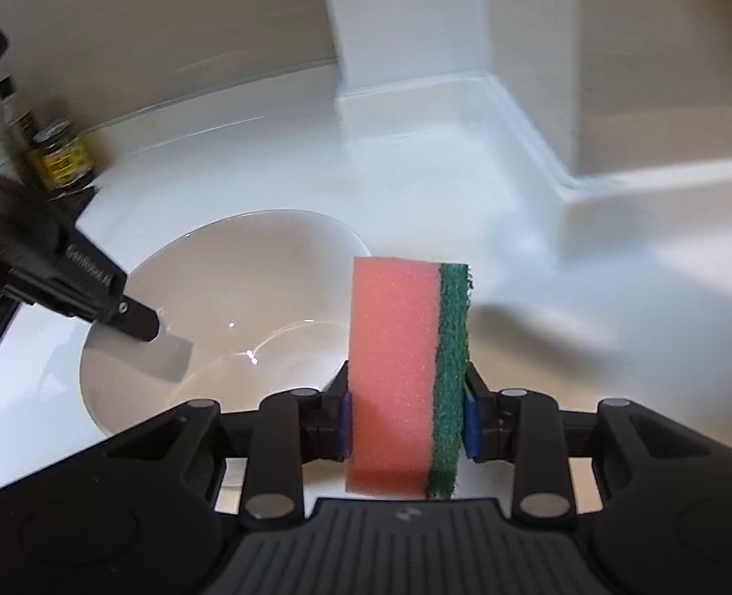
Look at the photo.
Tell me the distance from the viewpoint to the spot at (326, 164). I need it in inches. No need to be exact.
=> about 18 in
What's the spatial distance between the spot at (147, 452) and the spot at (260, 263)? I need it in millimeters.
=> about 183 mm
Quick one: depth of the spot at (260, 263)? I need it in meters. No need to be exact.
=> about 0.25 m
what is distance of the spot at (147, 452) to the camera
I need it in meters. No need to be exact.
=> about 0.08 m
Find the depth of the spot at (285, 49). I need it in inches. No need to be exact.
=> about 21 in
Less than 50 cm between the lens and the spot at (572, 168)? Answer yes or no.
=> yes
